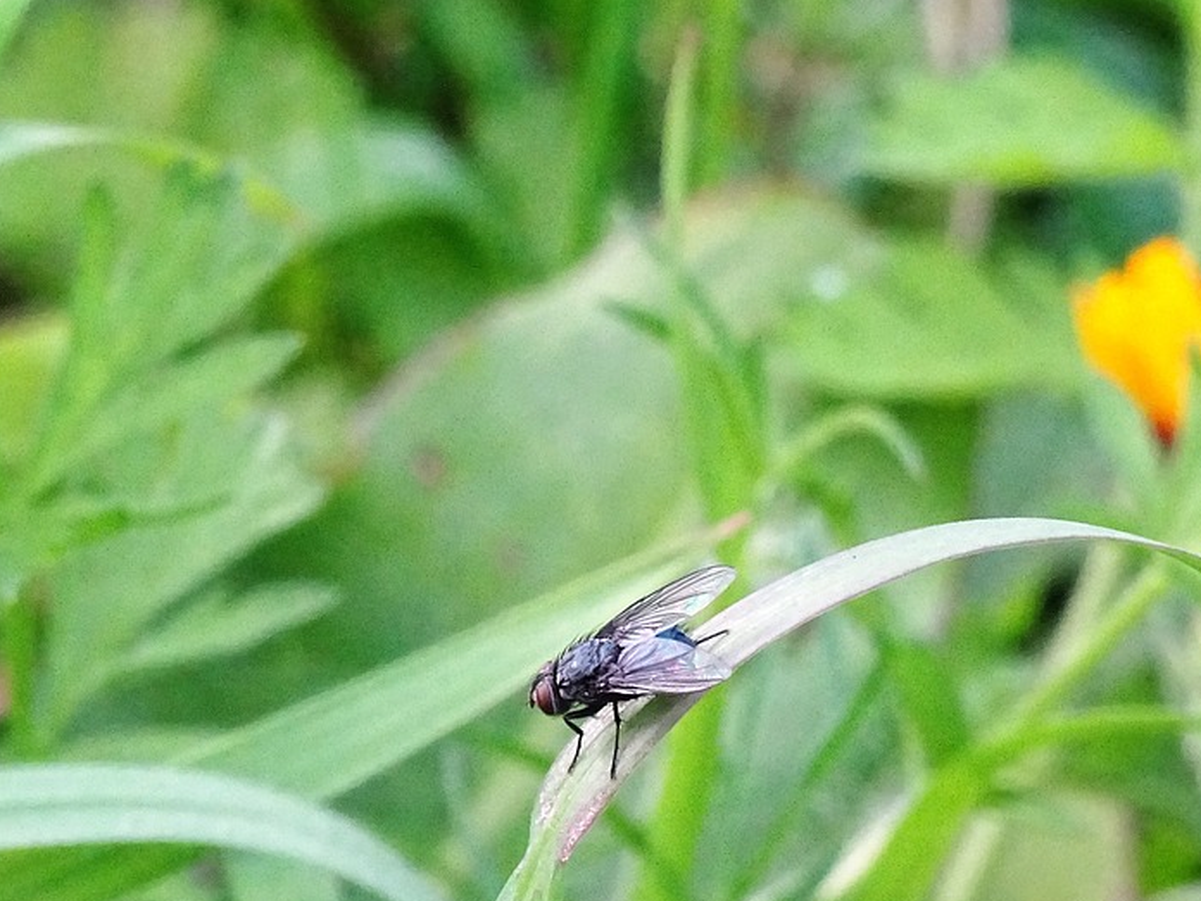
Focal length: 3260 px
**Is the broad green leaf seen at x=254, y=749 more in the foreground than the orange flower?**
Yes

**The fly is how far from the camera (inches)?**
4.8

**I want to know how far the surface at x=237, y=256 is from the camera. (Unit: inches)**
5.4

